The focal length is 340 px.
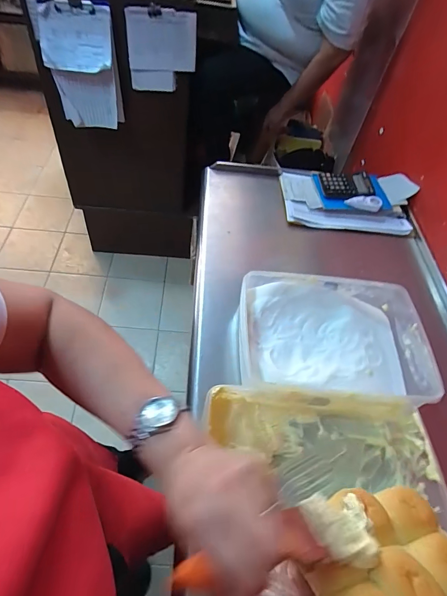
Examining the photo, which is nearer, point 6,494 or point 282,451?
point 6,494

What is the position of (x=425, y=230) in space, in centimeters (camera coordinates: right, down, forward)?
(50.8, -16.8, 91.8)

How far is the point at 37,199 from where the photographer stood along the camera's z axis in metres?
2.06

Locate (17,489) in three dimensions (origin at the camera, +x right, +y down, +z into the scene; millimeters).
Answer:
(-122, 113, 187)

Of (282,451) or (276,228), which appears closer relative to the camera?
(282,451)

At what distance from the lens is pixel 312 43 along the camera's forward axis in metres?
1.18

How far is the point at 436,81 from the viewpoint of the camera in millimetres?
1034

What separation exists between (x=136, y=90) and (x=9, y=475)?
1.37 meters

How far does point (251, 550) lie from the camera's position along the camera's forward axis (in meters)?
0.20

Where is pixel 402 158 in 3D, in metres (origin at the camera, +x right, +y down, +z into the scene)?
(0.605, -0.473, 1.235)

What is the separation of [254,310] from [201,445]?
0.43 metres

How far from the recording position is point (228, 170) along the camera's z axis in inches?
40.83

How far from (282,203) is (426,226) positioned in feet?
1.21

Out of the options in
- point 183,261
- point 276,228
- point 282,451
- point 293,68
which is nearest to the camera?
point 282,451

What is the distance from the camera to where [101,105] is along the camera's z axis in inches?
46.55

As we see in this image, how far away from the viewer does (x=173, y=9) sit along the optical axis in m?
1.06

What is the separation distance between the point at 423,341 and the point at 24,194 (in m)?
2.26

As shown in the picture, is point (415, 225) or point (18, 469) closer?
point (18, 469)

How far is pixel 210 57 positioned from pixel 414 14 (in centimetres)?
58.3

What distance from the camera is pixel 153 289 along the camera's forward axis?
173.7cm

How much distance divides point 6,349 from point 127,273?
1515mm

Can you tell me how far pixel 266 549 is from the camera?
0.657 ft

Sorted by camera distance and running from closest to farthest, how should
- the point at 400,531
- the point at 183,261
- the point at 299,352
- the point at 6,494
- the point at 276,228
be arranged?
the point at 6,494, the point at 400,531, the point at 299,352, the point at 276,228, the point at 183,261
